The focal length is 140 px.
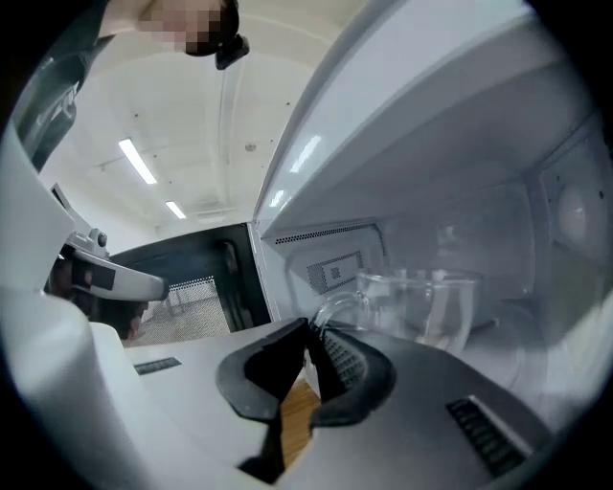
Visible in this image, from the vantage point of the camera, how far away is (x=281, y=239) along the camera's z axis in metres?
0.220

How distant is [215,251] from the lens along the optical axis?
189 millimetres

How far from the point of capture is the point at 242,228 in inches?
7.77

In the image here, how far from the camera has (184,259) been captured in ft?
0.571

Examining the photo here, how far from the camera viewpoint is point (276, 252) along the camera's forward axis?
21.5cm

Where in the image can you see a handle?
(330, 308)

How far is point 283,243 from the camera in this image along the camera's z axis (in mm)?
221

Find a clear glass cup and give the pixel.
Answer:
(421, 300)
